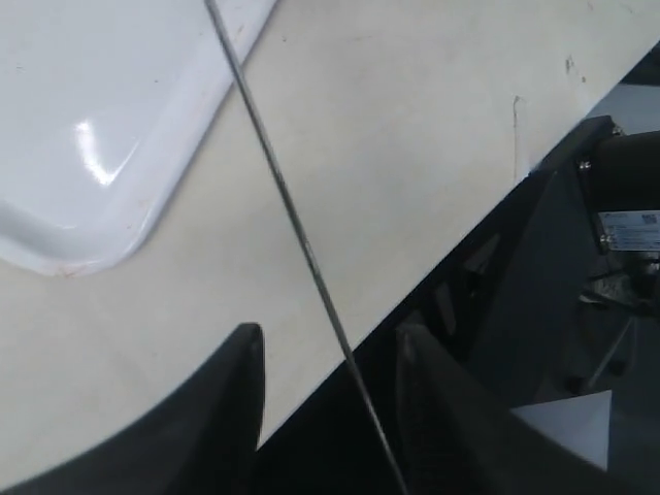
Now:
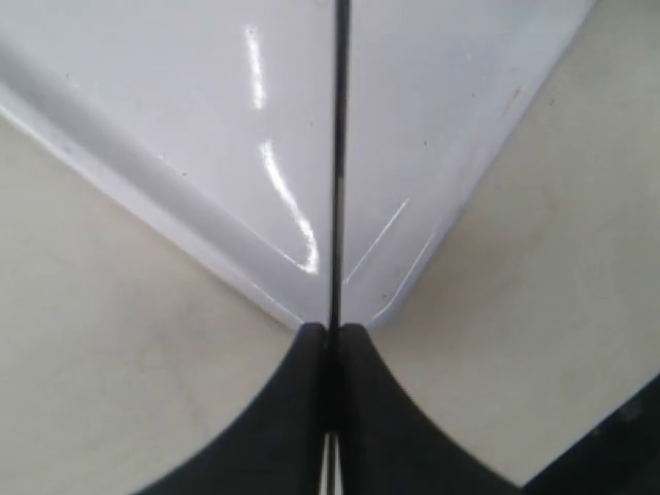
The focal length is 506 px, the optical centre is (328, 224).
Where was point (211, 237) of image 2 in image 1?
out of view
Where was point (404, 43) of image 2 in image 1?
out of view
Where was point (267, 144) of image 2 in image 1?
out of view
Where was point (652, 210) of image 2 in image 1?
[395, 129]
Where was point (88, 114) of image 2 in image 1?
out of view
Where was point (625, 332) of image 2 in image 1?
[389, 235]
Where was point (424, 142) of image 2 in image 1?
[153, 84]
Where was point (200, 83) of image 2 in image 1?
out of view
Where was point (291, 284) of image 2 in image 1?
[22, 229]
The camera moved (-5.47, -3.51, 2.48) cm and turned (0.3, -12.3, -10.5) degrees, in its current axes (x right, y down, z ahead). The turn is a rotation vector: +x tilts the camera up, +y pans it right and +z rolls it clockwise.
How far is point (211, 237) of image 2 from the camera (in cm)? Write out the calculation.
In image 1: out of view, so can't triangulate
Depth ≈ 16.7 cm
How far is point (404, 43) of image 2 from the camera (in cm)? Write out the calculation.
In image 1: out of view, so can't triangulate
Depth ≈ 20.6 cm
